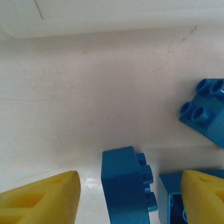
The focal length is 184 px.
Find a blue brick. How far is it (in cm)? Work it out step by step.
Pixel: (124, 189)
Edge pixels: (103, 190), (151, 183)
Span in the image = √((151 − 103)² + (190 − 183)²) = 49 px
Physical span ≈ 2.3 cm
Distance from the camera = focal length × physical span / span in the image = 184 × 2.3 / 49 = 8.6 cm
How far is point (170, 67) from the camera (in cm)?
10.9
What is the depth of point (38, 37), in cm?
9.9
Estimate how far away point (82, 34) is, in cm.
10.1
